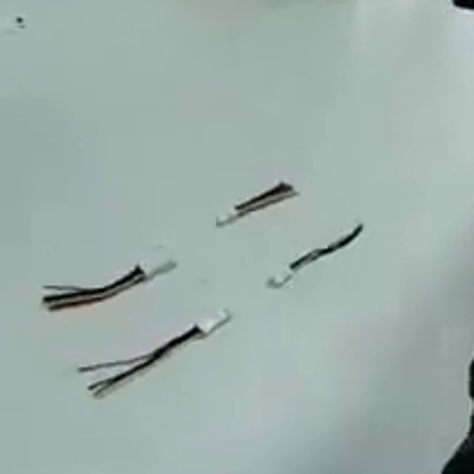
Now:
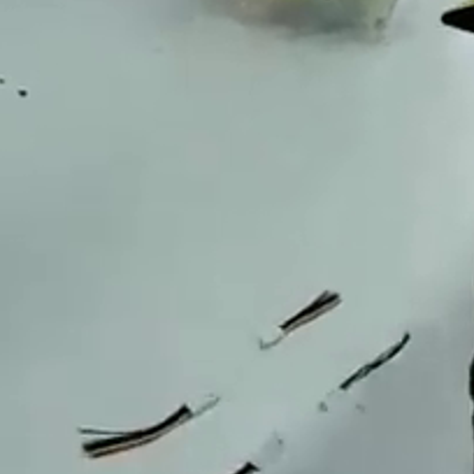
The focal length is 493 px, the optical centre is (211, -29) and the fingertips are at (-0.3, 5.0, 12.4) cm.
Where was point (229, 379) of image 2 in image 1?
[183, 248]
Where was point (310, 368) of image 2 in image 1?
[261, 247]
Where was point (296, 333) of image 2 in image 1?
[250, 215]
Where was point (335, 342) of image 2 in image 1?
[287, 227]
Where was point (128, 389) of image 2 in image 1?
[89, 250]
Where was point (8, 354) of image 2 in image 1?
out of view
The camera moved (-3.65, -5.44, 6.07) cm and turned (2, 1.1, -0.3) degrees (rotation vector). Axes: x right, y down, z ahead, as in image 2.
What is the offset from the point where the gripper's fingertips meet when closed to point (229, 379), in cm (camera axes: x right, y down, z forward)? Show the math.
Same point in image 1: (183, 248)
Lens distortion: too large to triangulate
Depth by eye ≈ 22.7 cm
Right of the camera ≈ 1.1 cm
Down from the camera ≈ 25.3 cm
From the fingertips = (right, down, depth) − fingertips = (1.1, 25.3, 22.7) − (-0.3, 5.0, 12.4) = (1.4, 20.3, 10.3) cm
Between the fingers? no
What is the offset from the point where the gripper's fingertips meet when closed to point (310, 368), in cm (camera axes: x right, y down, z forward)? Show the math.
Same point in image 1: (261, 247)
Lens distortion: too large to triangulate
Depth by eye ≈ 23.8 cm
Right of the camera ≈ 6.5 cm
Down from the camera ≈ 25.8 cm
From the fingertips = (right, down, depth) − fingertips = (6.5, 25.8, 23.8) − (-0.3, 5.0, 12.4) = (6.8, 20.8, 11.4) cm
Between the fingers? no
